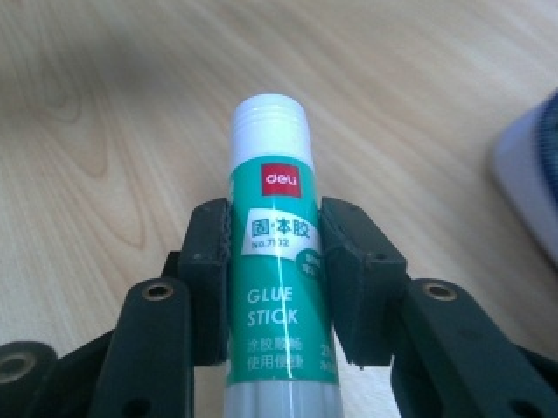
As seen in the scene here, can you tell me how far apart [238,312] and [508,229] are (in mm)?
116

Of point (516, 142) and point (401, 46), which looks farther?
point (401, 46)

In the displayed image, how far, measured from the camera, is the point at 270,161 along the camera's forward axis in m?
0.10

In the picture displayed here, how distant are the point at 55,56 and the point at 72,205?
100 mm

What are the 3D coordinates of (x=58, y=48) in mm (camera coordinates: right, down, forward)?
(-120, -88, 195)

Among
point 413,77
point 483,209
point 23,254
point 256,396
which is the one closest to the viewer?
point 256,396

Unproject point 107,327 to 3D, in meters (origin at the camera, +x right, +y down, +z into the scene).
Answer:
(-0.057, 0.040, 0.121)

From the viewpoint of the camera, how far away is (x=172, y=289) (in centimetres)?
6.8

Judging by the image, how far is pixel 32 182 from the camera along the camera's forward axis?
14.9 centimetres

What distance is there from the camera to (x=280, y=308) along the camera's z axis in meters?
0.08

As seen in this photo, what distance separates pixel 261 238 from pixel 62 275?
0.09 meters

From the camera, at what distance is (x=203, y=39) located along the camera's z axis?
20.2 centimetres

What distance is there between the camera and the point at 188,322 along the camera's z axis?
6.1 centimetres

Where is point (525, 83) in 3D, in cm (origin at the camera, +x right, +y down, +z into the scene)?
(11.7, -6.0, 19.2)

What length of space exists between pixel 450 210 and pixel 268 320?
0.10m

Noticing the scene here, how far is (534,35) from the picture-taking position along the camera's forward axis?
0.21 metres

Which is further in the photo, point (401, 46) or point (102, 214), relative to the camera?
point (401, 46)

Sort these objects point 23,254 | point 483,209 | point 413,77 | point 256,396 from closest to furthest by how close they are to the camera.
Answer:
1. point 256,396
2. point 23,254
3. point 483,209
4. point 413,77

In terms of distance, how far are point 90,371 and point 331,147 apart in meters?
0.13

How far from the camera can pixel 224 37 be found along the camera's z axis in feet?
0.67

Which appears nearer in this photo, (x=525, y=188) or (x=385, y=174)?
(x=525, y=188)

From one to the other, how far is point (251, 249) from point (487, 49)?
7.35 inches

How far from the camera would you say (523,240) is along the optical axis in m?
0.15
